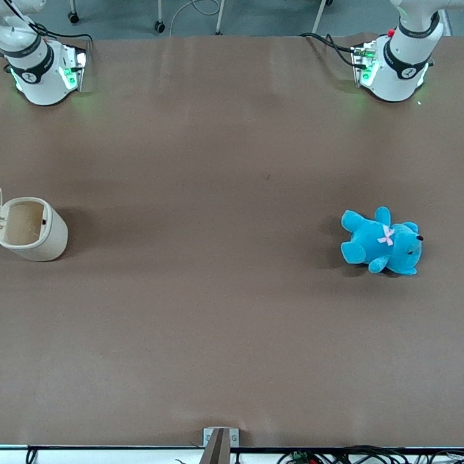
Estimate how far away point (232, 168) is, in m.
1.21
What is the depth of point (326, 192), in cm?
117.1
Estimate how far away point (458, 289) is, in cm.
107.6
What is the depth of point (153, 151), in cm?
122.9
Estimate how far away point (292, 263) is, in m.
1.10
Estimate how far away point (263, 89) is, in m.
1.29
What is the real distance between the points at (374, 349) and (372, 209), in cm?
36.8
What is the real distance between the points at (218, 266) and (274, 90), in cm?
57.6
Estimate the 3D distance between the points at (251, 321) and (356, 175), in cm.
50.3
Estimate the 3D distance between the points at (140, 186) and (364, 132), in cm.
66.9
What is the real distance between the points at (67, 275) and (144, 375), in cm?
32.7
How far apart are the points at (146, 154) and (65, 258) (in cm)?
37.0
